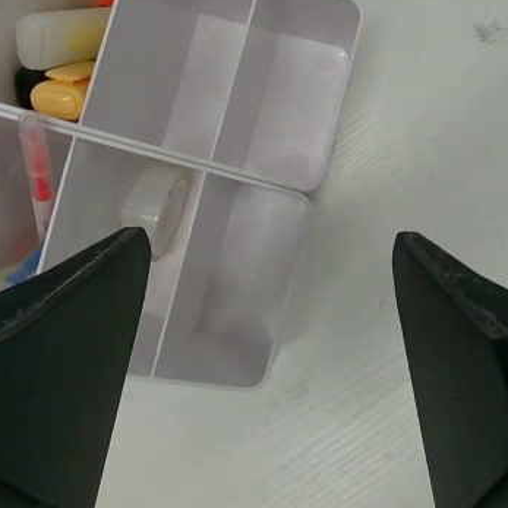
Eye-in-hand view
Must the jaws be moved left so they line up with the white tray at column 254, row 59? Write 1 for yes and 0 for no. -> 1
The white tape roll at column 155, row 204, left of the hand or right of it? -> left
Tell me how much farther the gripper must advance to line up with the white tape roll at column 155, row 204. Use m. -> 0.090 meters
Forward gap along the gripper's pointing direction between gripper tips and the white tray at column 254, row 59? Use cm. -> 14.0 centimeters
